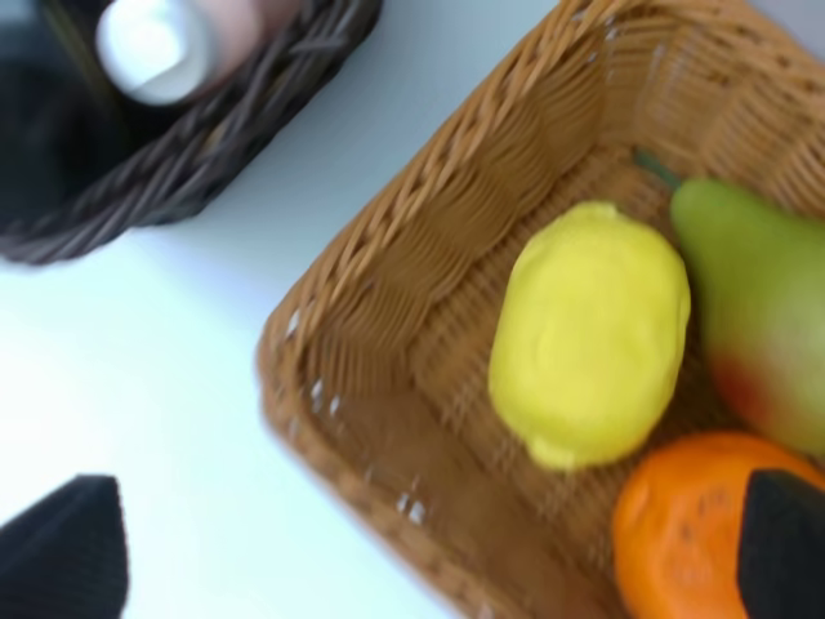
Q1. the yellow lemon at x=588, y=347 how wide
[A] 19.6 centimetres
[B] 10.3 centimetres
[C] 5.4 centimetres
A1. C

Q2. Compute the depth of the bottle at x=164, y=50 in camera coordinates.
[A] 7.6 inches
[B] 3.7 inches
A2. A

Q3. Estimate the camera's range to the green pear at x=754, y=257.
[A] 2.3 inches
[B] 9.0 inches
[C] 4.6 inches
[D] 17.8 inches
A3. B

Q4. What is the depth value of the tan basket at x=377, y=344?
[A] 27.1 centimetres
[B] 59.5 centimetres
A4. A

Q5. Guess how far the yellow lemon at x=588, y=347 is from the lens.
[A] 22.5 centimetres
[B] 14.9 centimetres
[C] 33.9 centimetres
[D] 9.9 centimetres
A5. A

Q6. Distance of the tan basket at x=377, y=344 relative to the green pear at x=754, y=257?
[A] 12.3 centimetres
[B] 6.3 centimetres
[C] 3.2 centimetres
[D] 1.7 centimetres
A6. A

